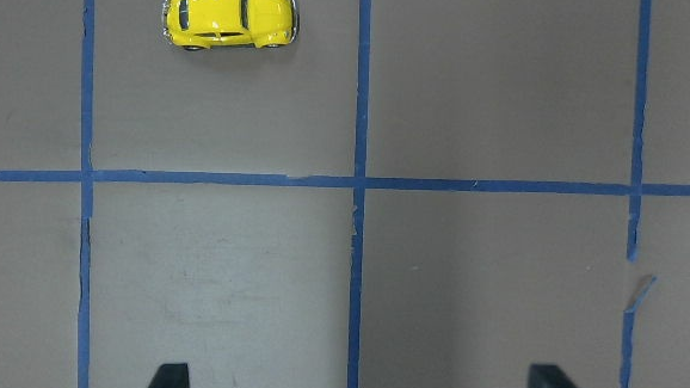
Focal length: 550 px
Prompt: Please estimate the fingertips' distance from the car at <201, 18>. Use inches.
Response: 14.1

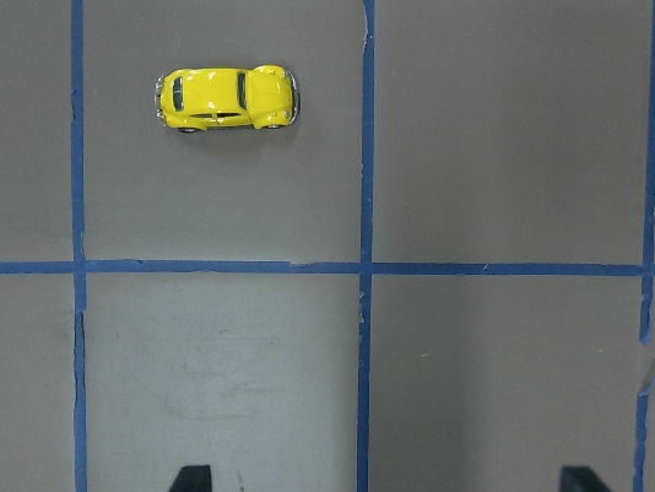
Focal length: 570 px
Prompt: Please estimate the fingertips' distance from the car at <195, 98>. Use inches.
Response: 14.2

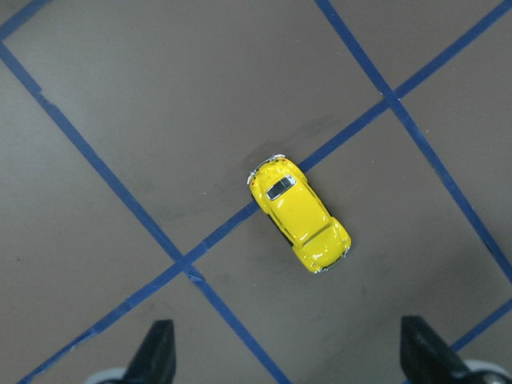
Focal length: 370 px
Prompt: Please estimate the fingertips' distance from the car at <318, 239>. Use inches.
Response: 6.3

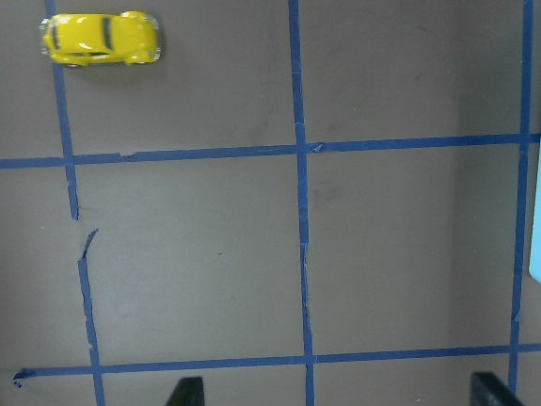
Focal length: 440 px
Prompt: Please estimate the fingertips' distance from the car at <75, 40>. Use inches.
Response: 16.3

